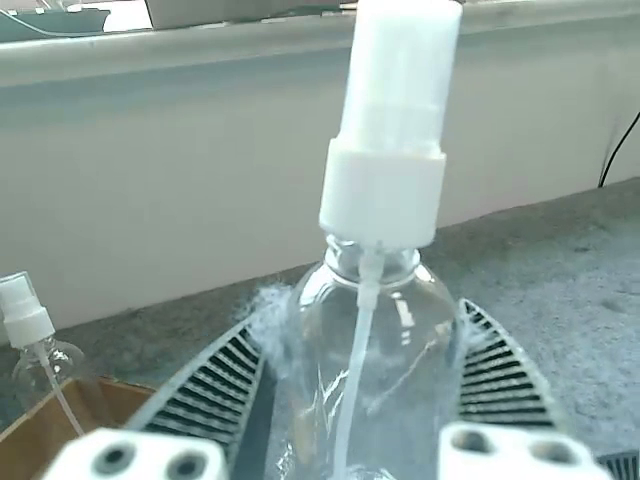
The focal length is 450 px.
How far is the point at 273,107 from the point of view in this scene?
0.45 metres

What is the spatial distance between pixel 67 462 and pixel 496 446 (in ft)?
0.23

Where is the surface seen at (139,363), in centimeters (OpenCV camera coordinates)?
(-16.4, 11.4, 41.4)

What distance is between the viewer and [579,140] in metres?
0.61

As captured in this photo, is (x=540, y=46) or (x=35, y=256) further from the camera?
(x=540, y=46)

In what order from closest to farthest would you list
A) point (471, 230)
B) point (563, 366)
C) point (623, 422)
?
point (623, 422) → point (563, 366) → point (471, 230)

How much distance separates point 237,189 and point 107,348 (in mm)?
201

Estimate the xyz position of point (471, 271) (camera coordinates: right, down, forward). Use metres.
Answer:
(0.164, 0.035, 0.486)

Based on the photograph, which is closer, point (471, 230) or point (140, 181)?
point (140, 181)

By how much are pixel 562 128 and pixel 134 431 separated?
0.64 metres

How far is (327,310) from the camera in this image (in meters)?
0.11

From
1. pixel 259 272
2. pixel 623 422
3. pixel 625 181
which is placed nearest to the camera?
pixel 623 422

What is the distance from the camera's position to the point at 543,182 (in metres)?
0.61

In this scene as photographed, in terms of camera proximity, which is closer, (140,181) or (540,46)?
(140,181)

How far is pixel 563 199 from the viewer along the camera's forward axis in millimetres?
624

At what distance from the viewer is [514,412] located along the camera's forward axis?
0.286 feet

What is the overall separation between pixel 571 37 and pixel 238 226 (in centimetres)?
45.3

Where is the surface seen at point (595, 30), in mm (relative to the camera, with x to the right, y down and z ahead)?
(335, -253, 547)

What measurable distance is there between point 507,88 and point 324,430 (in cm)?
52.6

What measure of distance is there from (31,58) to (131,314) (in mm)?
262

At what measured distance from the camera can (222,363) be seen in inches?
4.05

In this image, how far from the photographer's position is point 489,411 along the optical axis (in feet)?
0.29

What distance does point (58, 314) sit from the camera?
1.502ft
